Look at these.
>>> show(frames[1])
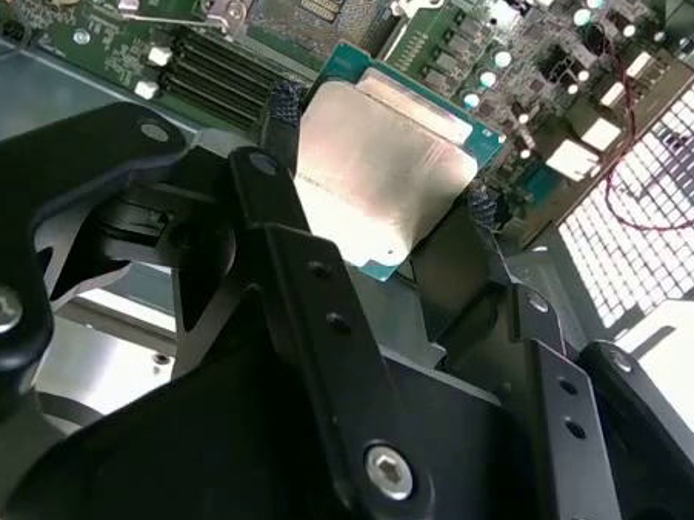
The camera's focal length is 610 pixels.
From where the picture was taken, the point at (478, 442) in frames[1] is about 3.2 in away.
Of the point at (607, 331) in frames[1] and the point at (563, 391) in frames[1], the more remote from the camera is the point at (607, 331) in frames[1].
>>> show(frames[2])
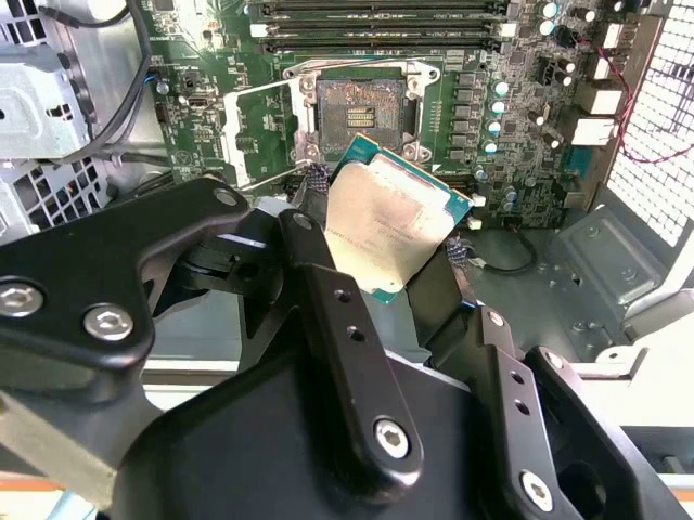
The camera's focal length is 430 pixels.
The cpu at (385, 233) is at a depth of 5.9 in.
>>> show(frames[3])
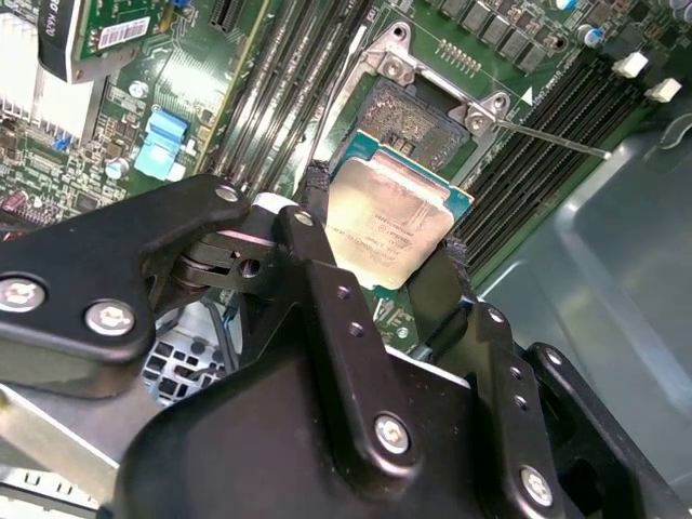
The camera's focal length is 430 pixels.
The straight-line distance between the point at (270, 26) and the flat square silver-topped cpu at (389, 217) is 4.1 in.
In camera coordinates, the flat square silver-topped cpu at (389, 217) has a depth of 5.6 in.
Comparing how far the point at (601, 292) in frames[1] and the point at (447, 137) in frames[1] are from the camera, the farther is the point at (601, 292) in frames[1].
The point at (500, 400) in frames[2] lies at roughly 3.3 in from the camera.
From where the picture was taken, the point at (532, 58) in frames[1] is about 12.1 in away.
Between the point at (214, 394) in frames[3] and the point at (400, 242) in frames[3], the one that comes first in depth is the point at (214, 394) in frames[3].
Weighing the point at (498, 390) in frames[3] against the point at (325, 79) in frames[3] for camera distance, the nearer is the point at (498, 390) in frames[3].
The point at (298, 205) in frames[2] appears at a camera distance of 5.1 in.
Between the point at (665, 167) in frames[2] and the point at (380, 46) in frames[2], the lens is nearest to the point at (665, 167) in frames[2].
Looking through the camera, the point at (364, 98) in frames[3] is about 7.8 in away.
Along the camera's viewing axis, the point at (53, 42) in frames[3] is 5.0 in out.
